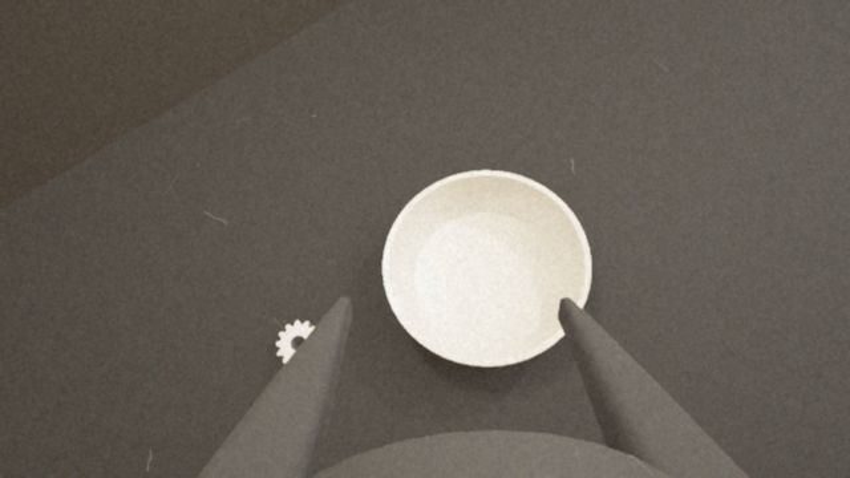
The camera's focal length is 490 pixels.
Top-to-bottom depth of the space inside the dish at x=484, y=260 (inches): 1.0
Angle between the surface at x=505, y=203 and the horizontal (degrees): 57
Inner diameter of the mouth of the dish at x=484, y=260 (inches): 3.8
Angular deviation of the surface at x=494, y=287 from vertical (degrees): 90
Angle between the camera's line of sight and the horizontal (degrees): 67
